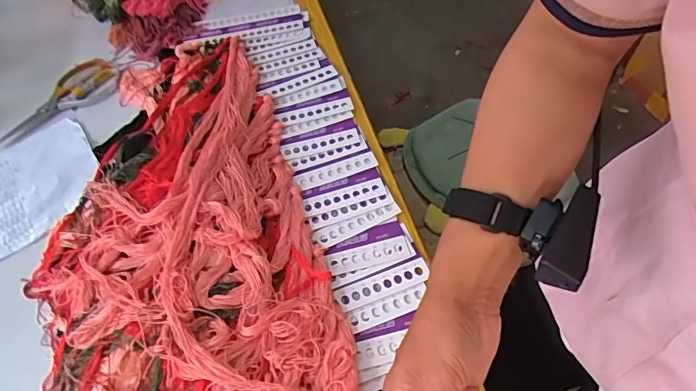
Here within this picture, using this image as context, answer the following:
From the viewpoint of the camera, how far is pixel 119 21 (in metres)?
0.907

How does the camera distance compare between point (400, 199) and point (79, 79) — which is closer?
point (400, 199)

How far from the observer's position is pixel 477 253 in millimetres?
334

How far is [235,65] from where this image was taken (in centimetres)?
78.9

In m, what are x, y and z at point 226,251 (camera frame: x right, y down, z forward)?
(-0.146, 0.067, 0.558)

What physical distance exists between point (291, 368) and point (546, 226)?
11.68 inches

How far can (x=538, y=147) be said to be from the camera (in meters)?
0.341

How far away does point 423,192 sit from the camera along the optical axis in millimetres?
922

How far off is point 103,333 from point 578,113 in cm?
51.3

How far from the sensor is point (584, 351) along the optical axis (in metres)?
0.451

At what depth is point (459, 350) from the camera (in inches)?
12.12

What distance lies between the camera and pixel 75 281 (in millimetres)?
557

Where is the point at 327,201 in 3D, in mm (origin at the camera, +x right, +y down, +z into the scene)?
(-27, 7, 628)

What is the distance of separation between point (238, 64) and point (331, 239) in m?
0.379

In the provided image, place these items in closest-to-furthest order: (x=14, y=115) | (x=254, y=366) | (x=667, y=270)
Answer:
(x=667, y=270) < (x=254, y=366) < (x=14, y=115)

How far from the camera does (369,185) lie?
0.636m

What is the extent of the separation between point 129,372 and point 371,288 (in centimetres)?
27.5

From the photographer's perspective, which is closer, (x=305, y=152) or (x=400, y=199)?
(x=400, y=199)

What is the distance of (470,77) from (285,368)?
144.7 centimetres

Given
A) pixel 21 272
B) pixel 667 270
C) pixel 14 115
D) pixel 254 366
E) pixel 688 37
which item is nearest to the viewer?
pixel 688 37

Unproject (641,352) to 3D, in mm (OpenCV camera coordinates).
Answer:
(238, 128, 378)

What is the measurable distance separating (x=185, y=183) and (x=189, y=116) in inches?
5.26

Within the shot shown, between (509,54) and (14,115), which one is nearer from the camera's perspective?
(509,54)
